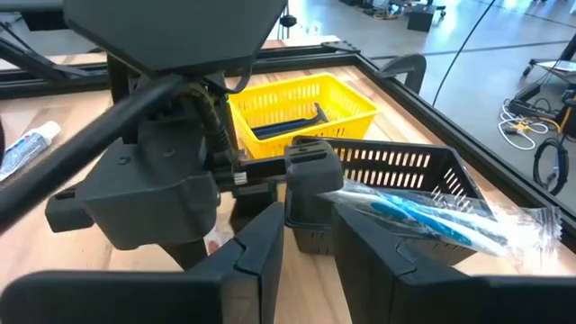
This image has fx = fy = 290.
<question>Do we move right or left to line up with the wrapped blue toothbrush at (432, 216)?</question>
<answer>right</answer>
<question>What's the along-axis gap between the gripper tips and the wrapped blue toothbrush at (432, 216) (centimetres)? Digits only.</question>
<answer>8.3</answer>
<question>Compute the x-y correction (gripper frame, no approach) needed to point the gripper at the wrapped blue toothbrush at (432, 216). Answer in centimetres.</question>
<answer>right by 9.3 / down by 5.1</answer>
